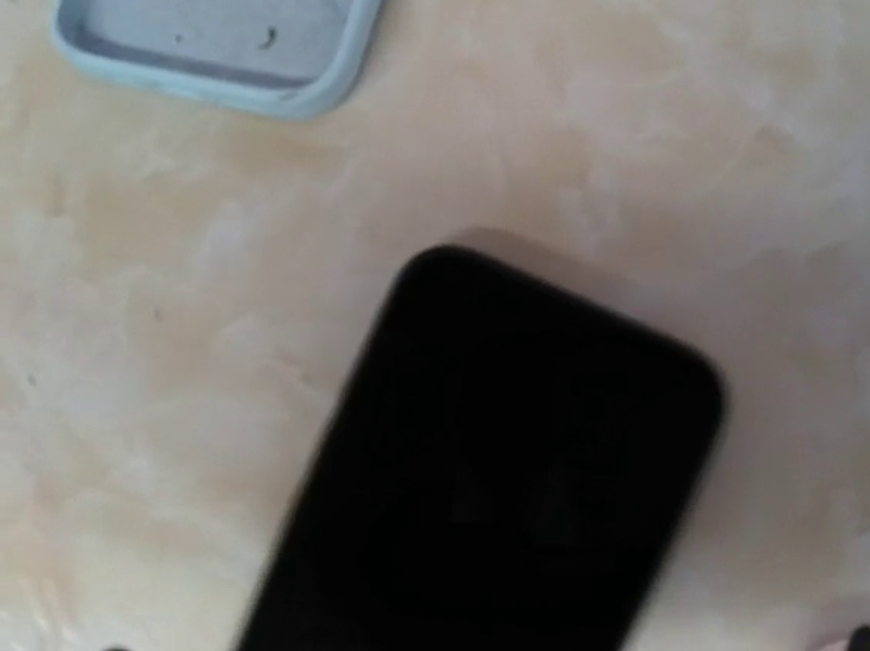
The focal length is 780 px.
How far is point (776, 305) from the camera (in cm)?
16.4
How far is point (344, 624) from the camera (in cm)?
14.7
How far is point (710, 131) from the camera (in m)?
0.170
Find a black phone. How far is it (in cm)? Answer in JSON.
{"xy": [515, 450], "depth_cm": 15.1}
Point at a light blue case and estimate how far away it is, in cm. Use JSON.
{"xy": [244, 11], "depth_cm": 17.1}
